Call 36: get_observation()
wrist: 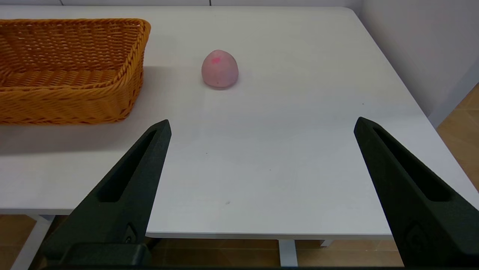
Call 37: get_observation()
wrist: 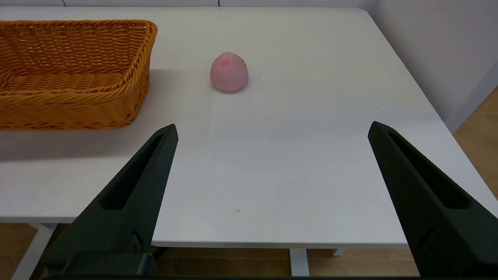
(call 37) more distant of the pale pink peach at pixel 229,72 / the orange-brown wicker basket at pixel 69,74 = the orange-brown wicker basket
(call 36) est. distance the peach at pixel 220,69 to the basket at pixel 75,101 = 204mm
